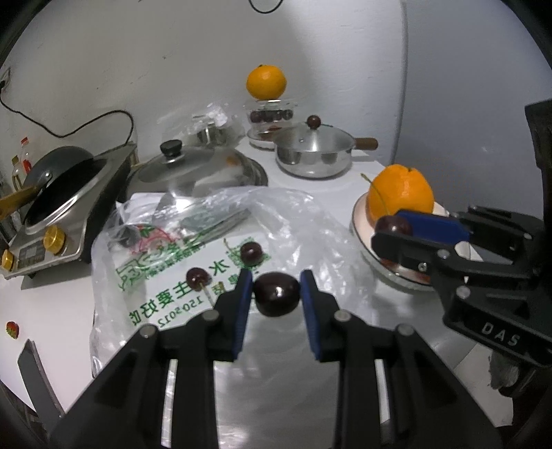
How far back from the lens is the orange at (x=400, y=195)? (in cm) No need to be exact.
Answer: 21 cm
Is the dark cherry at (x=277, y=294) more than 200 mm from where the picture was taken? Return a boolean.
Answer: false
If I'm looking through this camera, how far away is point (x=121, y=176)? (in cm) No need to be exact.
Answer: 38 cm
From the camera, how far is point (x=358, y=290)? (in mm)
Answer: 185 mm
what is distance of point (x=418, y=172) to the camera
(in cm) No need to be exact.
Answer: 22 cm
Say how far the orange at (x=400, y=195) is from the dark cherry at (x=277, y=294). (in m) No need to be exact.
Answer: 0.19 m
